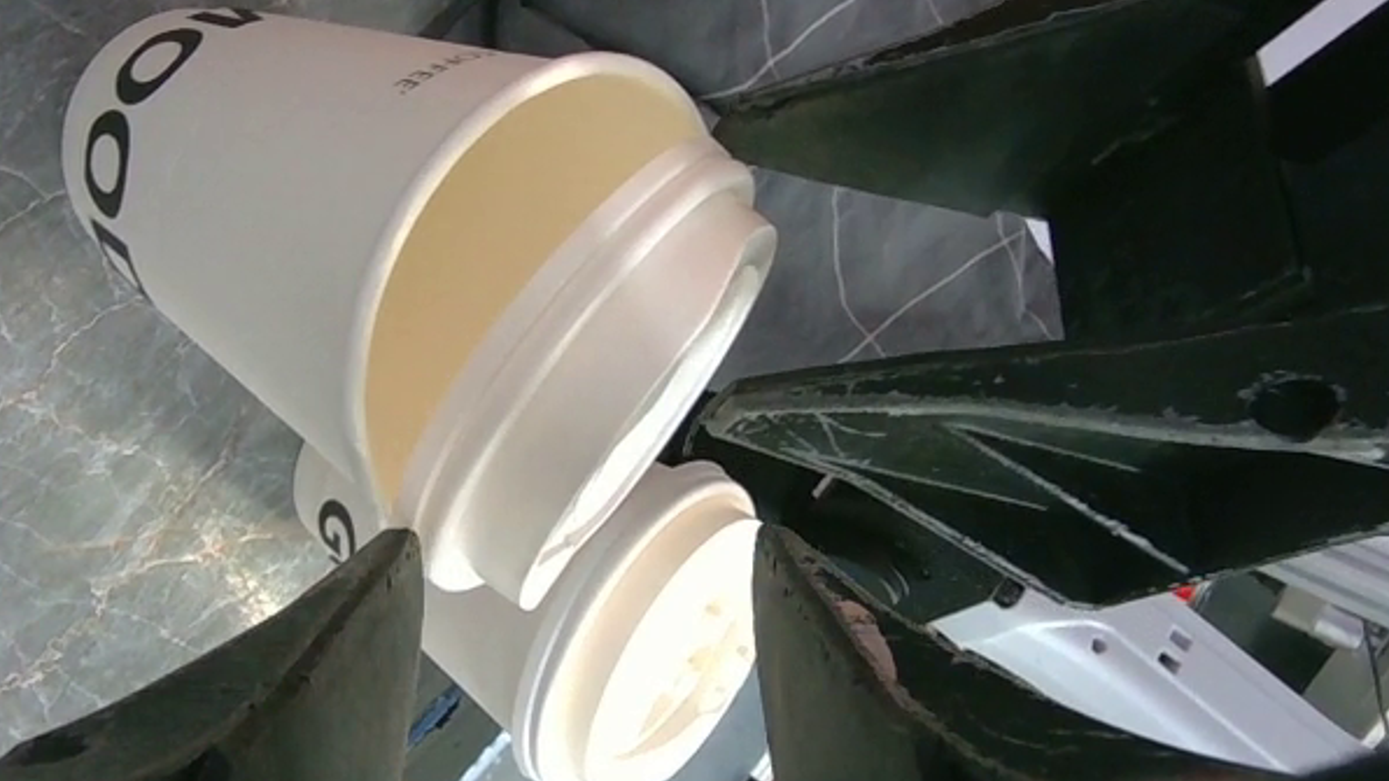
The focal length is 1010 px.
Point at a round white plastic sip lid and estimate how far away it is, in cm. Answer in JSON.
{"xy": [639, 665], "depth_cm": 23.1}
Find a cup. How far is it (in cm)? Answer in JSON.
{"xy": [439, 227], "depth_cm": 14.0}
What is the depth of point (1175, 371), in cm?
13.4
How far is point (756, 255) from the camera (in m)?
0.16
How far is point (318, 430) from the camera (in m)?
0.16
